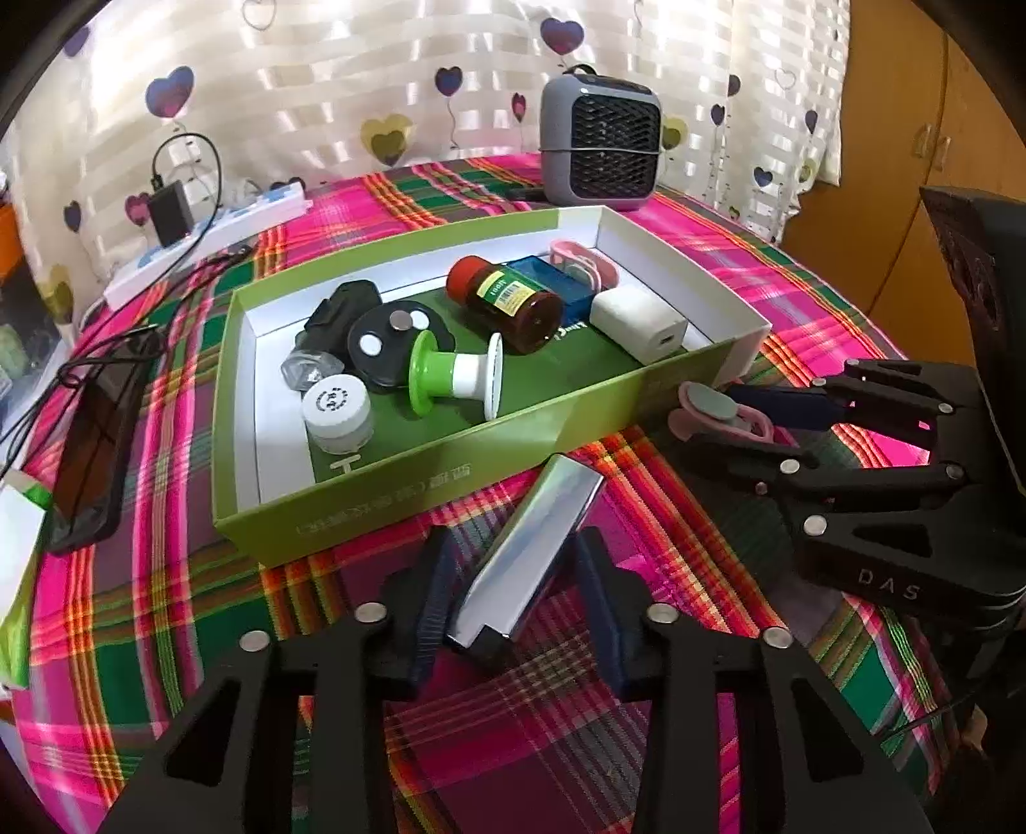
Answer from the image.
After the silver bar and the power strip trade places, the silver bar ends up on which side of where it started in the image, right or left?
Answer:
left
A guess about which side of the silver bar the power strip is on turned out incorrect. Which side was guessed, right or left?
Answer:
right
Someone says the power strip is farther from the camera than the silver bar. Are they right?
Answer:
yes
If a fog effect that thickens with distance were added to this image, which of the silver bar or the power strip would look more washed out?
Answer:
the power strip
